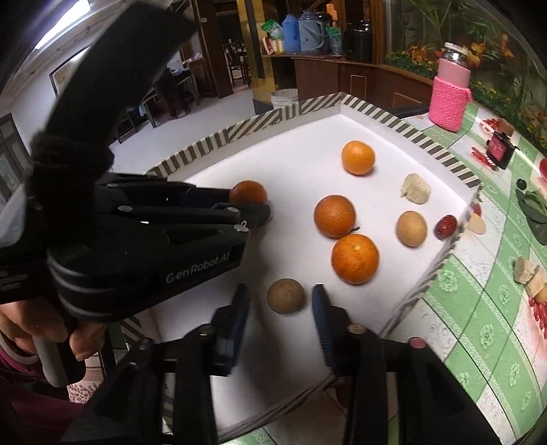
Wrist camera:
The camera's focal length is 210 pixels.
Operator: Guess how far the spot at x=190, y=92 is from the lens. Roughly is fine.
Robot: 2.77 meters
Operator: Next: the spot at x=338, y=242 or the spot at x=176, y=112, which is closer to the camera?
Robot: the spot at x=338, y=242
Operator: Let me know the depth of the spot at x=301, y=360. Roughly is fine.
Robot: 0.11 meters
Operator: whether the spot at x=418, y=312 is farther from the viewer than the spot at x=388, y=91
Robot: no
